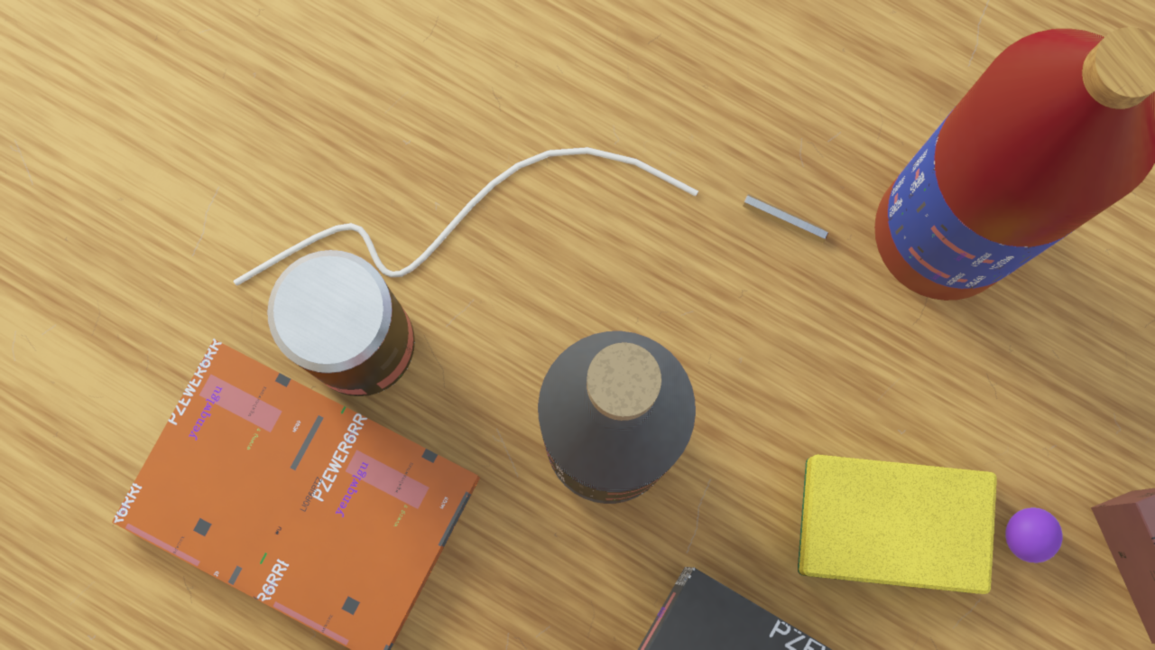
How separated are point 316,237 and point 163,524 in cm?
19.4

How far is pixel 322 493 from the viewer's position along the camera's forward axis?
0.866 meters

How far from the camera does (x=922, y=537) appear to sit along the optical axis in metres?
0.856

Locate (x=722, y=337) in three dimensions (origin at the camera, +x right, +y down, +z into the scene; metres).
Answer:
(0.089, 0.007, 0.903)

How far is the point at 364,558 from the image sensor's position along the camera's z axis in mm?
860

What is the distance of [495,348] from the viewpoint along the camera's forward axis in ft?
2.958

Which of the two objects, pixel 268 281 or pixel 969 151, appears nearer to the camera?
pixel 969 151

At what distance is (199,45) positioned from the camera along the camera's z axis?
0.932 metres

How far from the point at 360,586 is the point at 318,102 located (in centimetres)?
30.2

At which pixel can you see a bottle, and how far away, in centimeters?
(1022, 161), 66.6 centimeters

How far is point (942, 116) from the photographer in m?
0.925

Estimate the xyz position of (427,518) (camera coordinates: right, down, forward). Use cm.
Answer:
(-8.8, 11.3, 86.3)

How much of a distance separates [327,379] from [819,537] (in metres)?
0.297

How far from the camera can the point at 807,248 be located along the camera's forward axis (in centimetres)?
91.1

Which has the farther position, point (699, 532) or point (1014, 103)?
point (699, 532)

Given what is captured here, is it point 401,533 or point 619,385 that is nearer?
point 619,385

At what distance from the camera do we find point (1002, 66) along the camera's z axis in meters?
0.679

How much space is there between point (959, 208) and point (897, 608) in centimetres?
26.3
